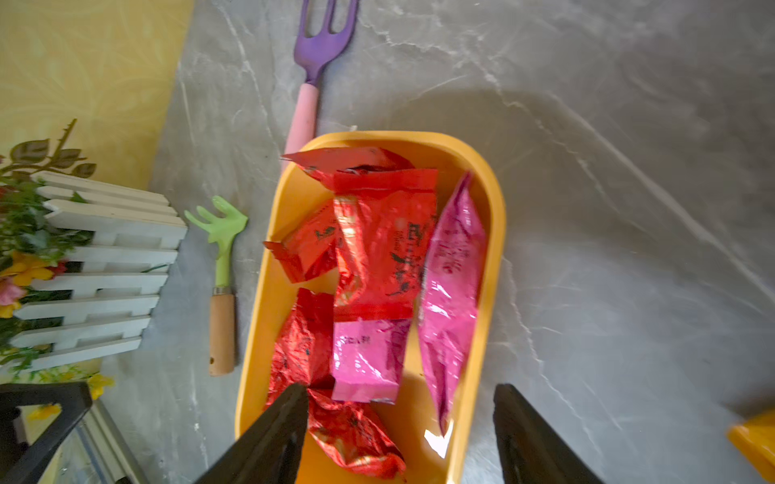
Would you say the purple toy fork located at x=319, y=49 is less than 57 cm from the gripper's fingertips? Yes
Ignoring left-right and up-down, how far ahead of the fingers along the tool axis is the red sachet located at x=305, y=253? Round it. 4 in
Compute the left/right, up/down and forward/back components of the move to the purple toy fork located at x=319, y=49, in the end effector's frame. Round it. 3 in to the left, then 5 in up, then 11 in forward
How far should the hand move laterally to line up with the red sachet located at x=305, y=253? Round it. 2 in to the left
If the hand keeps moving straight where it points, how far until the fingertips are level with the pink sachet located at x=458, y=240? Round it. 3 in
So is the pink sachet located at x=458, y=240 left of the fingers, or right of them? Right
